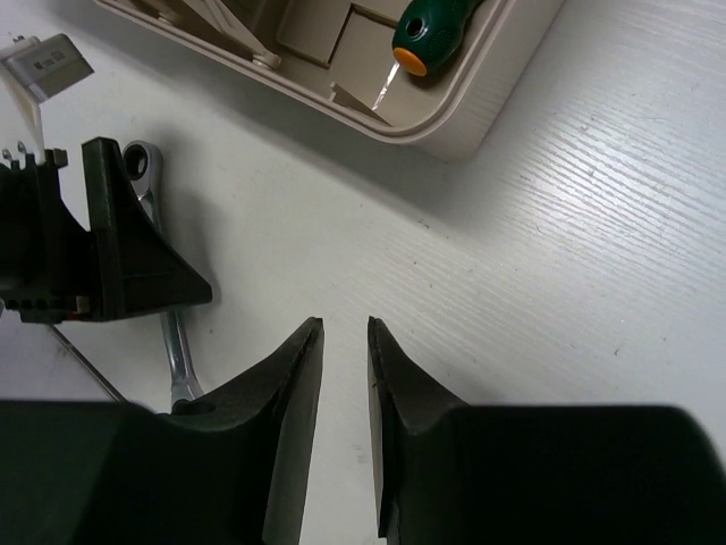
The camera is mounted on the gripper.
If you measured from the camera, would the point at x=506, y=506 or the point at x=659, y=98 be closer? Reply in plain English.
Answer:
That's the point at x=506, y=506.
How much farther away does the point at x=366, y=489 sit than the point at x=691, y=67 in mm? Reply in plain English.
Answer:
About 70 mm further away.
How far apart, point to point, are the point at x=314, y=300 and the point at x=396, y=63 in mm? Reply in plain English.
Answer:
Estimated: 156 mm.
Please tell me whether the point at x=685, y=363 or the point at x=314, y=300 is farther from the camera. Reply in plain English.
Answer:
The point at x=314, y=300 is further away.
Guess how far the point at x=396, y=63 is from the lens. [mm] Reply in plain English.
Answer:
265 mm or so.
